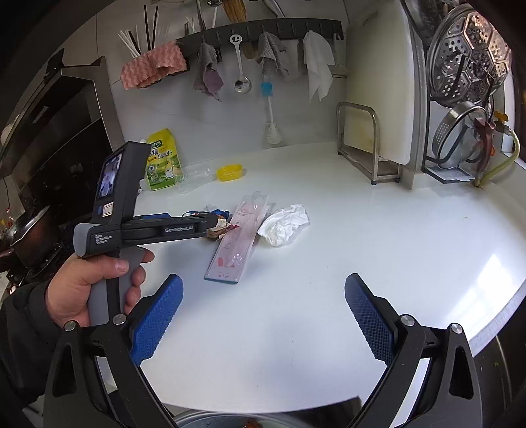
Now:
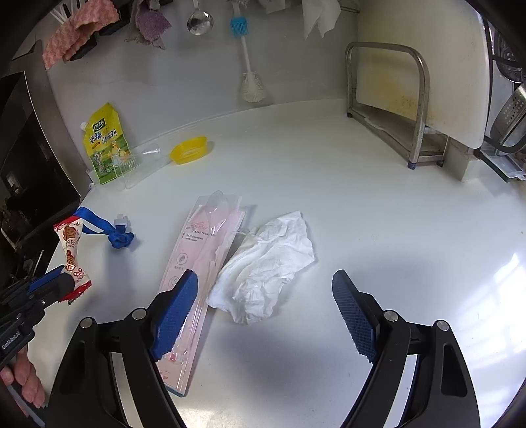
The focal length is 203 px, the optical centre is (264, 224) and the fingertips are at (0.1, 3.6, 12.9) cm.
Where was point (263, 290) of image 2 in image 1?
[284, 229]
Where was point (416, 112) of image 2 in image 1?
[373, 148]
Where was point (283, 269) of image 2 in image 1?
[293, 222]
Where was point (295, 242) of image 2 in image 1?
[299, 214]
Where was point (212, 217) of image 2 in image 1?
[253, 205]
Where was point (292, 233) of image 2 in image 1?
[298, 211]
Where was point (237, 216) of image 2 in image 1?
[265, 207]
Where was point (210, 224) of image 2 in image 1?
[253, 206]
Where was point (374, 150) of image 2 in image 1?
[350, 175]
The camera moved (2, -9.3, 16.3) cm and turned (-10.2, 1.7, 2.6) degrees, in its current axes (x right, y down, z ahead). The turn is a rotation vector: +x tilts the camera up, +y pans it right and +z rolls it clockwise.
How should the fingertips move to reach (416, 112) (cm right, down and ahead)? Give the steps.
Same point in image 1: (373, 148)
Lens distortion: too large to triangulate
Depth ≈ 17.2 cm
Right of the camera ≈ 19.4 cm
Down from the camera ≈ -14.3 cm
From the fingertips = (right, down, depth) - fingertips = (19.4, -14.3, 17.2) - (0.1, 3.6, 12.9) = (19.3, -17.9, 4.3) cm
Between the fingers? no
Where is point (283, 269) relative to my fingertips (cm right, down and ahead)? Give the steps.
Same point in image 1: (293, 222)
Lens distortion: small
With the camera's turn undone = (293, 222) rotated by (10.2, -1.7, -2.6) degrees = (286, 184)
Disparity in y = 184 - 269 = -85 px
Pixels from centre = 184 - 224 = -40 px
Depth = (focal length * move down - pixels from centre * move ahead) / disparity = (203 * (-9.3) - (-40) * 16.3) / (-85) = (-1887.9 - (-652)) / (-85) = -1235.9 / (-85) = 14.5 cm
Right of the camera = (x - centre x) * depth / focal length = (283 - 264) * 14.5 / 203 = 1.4 cm
Down from the camera = (y - centre y) * depth / focal length = (269 - 224) * 14.5 / 203 = 3.2 cm
From the fingertips = (right, down, depth) - fingertips = (1.4, 3.2, 14.5) - (0.1, 3.6, 12.9) = (1.3, -0.4, 1.6) cm
Between the fingers? no
